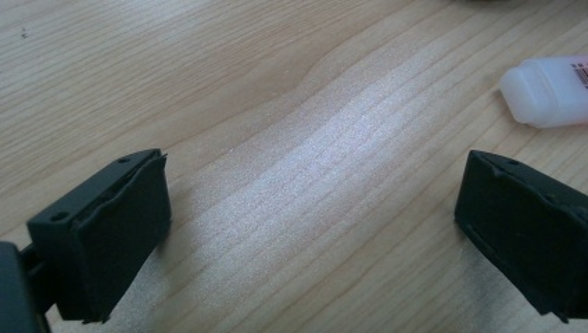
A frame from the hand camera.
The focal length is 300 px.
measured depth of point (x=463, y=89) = 4.6 inches.
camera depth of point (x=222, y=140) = 4.2 inches.
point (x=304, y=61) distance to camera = 4.8 inches.
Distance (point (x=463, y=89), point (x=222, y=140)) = 3.7 inches.
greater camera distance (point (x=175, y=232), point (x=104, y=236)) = Point (x=175, y=232).
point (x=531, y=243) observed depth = 2.5 inches.
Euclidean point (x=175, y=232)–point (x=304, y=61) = 3.2 inches.
